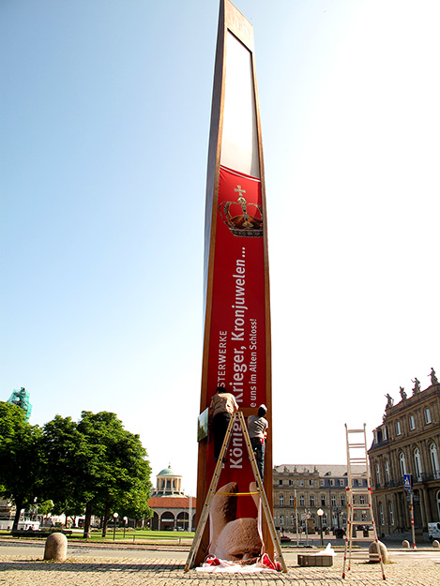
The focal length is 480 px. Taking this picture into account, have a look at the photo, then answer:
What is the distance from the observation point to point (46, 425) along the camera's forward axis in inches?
1523

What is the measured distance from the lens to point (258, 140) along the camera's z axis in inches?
574

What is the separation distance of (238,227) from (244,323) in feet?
8.92

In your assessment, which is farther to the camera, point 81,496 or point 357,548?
point 81,496

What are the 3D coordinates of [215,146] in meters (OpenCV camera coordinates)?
(-0.14, -4.33, 14.12)

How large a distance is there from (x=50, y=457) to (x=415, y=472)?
41.5 metres

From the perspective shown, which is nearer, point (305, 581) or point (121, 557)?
point (305, 581)

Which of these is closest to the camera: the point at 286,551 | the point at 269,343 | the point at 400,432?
the point at 269,343

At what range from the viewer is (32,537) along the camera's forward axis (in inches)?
1219

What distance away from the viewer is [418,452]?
55.6 meters

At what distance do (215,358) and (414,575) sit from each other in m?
6.29

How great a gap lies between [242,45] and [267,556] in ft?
50.1

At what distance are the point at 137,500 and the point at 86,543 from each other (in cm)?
1351

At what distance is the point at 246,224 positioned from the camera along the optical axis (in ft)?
43.0

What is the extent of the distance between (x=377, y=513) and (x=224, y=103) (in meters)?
69.3

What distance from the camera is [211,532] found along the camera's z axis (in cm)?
1003

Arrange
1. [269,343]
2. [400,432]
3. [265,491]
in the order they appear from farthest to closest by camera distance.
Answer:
[400,432] > [269,343] > [265,491]

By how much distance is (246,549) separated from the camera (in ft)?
32.3

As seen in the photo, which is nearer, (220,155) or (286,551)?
(220,155)

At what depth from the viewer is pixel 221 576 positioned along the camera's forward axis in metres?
8.14

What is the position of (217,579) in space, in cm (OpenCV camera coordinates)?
(-5, 463, 770)

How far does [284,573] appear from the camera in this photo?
8.63 metres

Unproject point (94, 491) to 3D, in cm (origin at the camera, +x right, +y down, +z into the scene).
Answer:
(-957, 1514, 3638)
